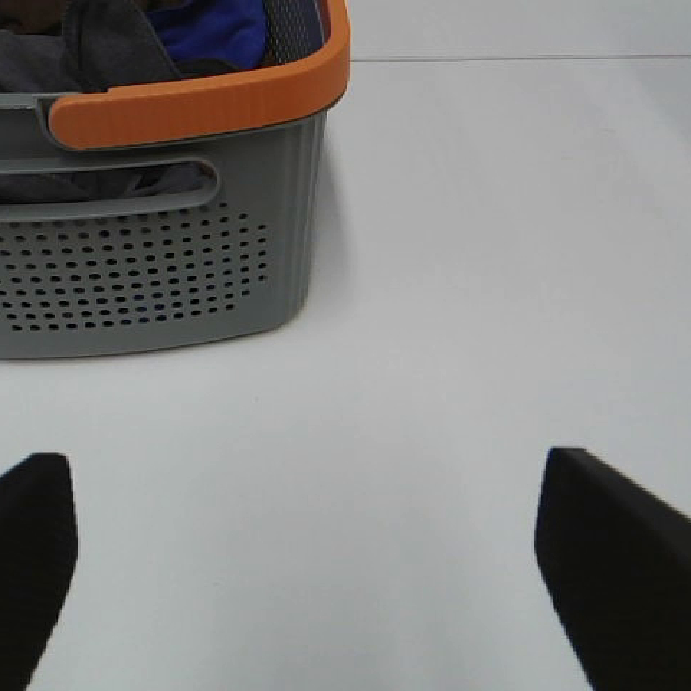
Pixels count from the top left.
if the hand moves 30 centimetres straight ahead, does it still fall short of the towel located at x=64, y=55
Yes
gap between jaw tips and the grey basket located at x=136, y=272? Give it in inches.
Roughly 11.6 inches
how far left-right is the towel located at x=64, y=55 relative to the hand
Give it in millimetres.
Left: 152 millimetres
